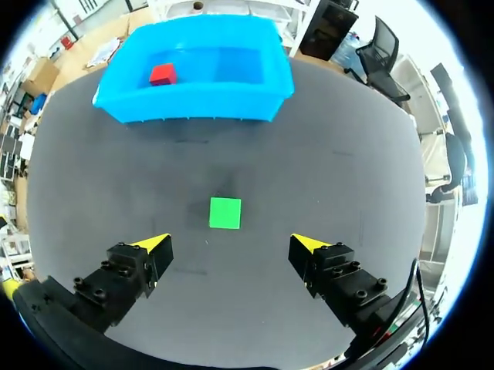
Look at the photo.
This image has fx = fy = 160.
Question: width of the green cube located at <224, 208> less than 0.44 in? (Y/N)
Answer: N

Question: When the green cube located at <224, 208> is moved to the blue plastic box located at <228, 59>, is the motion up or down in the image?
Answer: up

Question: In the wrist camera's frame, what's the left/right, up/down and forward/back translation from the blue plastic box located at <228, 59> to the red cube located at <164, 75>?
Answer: left by 3.2 in, down by 2.0 in, back by 1.6 in

